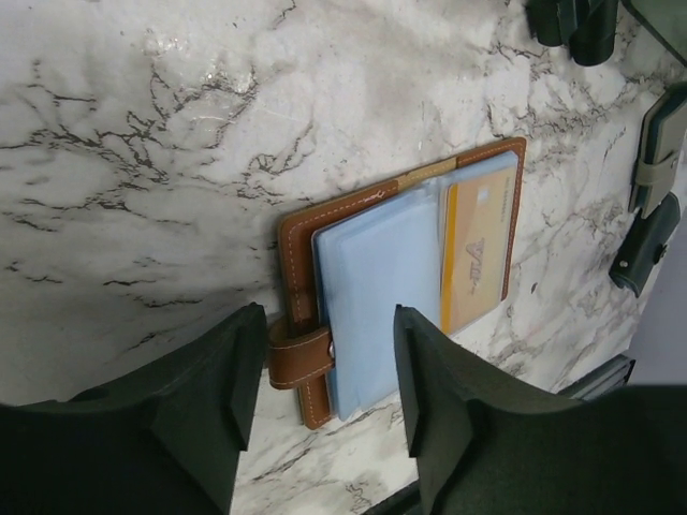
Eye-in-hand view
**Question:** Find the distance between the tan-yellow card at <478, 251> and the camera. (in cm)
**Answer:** 22.4

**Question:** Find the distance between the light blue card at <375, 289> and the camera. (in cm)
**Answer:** 16.9

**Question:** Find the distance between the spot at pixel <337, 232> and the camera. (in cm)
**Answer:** 15.1

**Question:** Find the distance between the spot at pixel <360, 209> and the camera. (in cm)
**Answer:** 16.1

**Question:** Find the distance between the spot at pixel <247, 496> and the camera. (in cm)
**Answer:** 18.4

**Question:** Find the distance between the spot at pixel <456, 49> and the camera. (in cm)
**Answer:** 17.8

